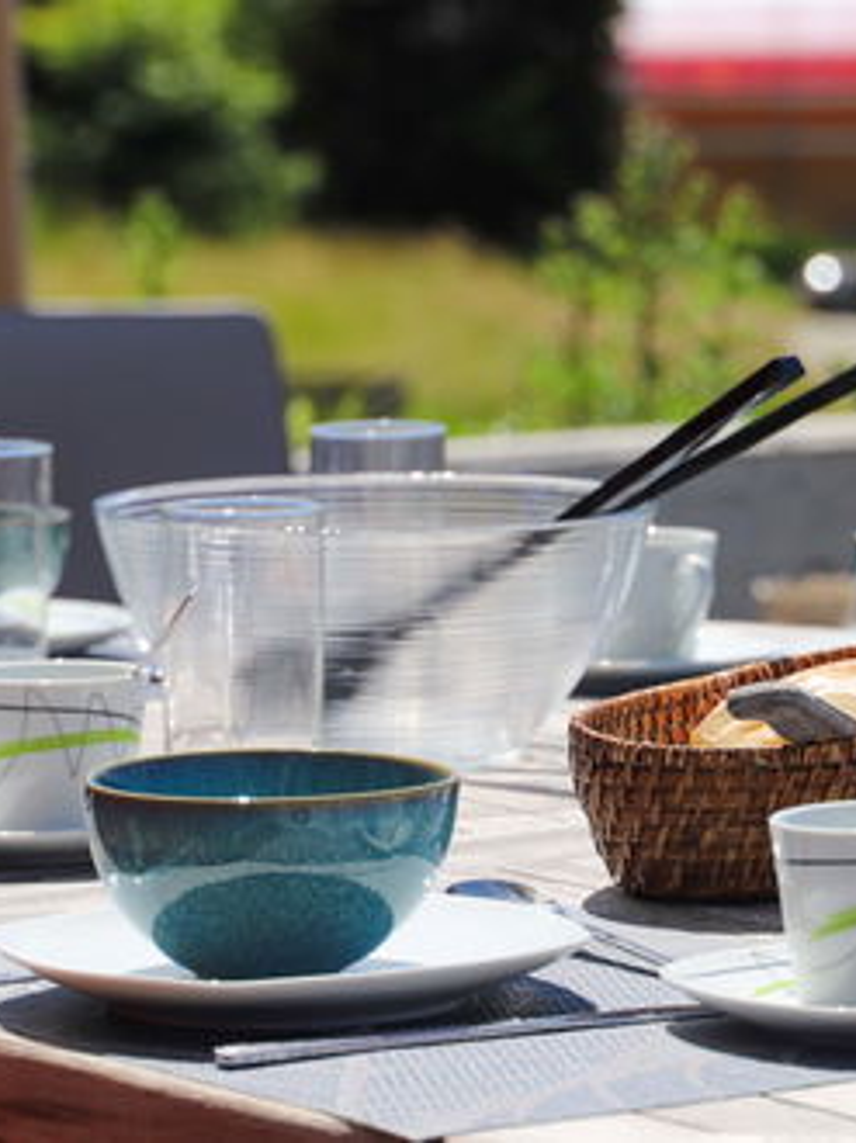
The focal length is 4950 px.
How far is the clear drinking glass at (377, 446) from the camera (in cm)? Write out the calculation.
Edge pixels: (309, 447), (446, 444)
Real size ≈ 7.2 cm
Size in pixels = √((446 − 309)² + (447 − 444)²) = 137 px
Distance from the camera = focal length × real size / size in pixels = 4950 × 7.2 / 137 = 260.1 cm
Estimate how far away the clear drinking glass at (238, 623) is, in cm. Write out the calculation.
Edge pixels: (238, 498), (238, 748)
Real size ≈ 10.9 cm
Size in pixels = 748 − 498 = 250 px
Distance from the camera = focal length × real size / size in pixels = 4950 × 10.9 / 250 = 215.8 cm
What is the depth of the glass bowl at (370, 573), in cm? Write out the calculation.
Edge pixels: (92, 506), (647, 531)
Real size ≈ 25.5 cm
Size in pixels = √((647 − 92)² + (531 − 506)²) = 556 px
Distance from the camera = focal length × real size / size in pixels = 4950 × 25.5 / 556 = 227.0 cm
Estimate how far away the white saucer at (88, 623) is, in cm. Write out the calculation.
Edge pixels: (46, 623), (130, 623)
Real size ≈ 4.7 cm
Size in pixels = 130 − 46 = 84 px
Distance from the camera = focal length × real size / size in pixels = 4950 × 4.7 / 84 = 277.0 cm
